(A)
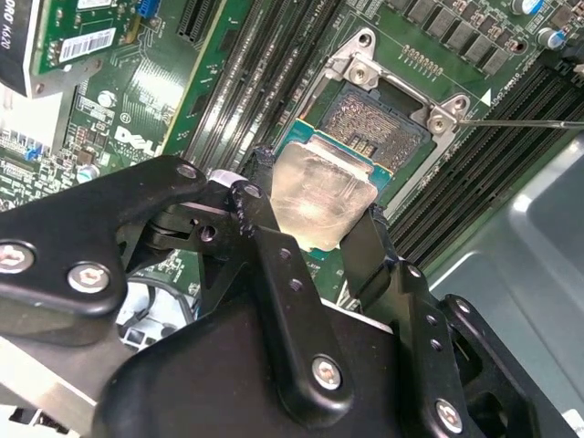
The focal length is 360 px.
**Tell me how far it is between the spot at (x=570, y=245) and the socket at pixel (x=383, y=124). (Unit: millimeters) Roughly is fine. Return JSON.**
{"value_mm": 103}

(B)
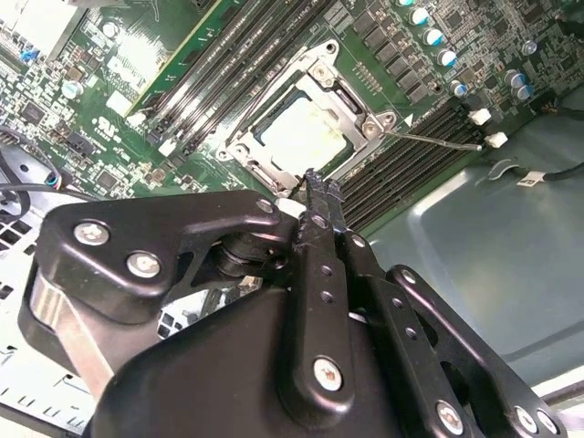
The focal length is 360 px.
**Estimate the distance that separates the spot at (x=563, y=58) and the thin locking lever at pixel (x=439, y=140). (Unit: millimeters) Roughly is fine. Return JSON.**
{"value_mm": 79}

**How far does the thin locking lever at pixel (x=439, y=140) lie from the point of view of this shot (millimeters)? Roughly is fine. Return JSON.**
{"value_mm": 228}

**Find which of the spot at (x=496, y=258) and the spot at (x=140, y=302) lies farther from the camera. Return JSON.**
{"value": "spot at (x=496, y=258)"}

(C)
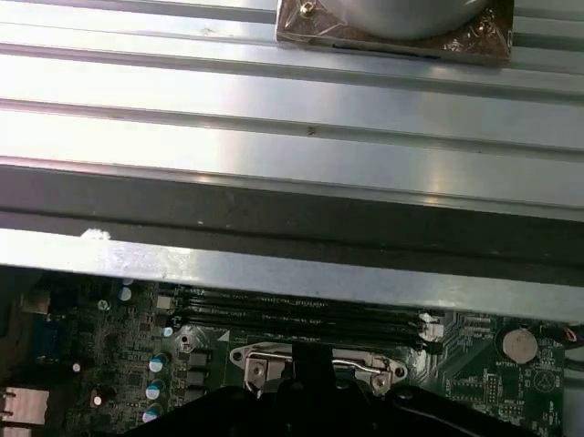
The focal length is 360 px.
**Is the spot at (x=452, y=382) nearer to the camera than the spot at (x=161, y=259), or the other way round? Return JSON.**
{"value": "spot at (x=161, y=259)"}

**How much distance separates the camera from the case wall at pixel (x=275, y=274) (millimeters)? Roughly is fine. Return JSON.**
{"value_mm": 66}

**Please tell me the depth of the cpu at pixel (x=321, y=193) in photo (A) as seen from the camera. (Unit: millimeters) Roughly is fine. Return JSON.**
{"value_mm": 143}

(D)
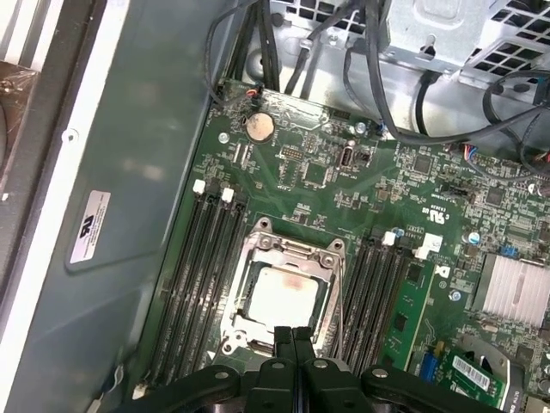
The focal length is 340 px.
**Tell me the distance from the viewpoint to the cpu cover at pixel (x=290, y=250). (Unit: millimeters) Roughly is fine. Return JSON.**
{"value_mm": 243}

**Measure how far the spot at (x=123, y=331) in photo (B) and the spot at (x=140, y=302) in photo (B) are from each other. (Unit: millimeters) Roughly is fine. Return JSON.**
{"value_mm": 7}

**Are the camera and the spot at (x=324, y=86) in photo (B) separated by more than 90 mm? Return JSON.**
{"value": true}

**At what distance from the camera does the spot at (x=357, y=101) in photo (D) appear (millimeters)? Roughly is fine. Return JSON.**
{"value_mm": 264}

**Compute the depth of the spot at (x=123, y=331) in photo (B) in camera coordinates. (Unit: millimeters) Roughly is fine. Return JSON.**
{"value_mm": 67}

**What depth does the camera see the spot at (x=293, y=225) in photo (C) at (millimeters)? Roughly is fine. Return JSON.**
{"value_mm": 65}

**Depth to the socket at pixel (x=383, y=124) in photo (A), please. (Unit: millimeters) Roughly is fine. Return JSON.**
{"value_mm": 176}

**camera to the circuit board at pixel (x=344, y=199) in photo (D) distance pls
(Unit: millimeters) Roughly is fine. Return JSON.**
{"value_mm": 250}

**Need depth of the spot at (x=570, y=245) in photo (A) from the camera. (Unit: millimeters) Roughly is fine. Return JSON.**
{"value_mm": 165}

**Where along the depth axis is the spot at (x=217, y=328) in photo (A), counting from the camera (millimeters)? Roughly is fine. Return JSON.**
{"value_mm": 67}

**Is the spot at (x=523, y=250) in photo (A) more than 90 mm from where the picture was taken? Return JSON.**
{"value": true}

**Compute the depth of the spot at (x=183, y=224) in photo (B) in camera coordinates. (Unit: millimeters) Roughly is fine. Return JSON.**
{"value_mm": 86}

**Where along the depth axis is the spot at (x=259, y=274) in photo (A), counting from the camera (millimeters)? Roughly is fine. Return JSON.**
{"value_mm": 80}

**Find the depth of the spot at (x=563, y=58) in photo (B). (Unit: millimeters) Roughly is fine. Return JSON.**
{"value_mm": 206}

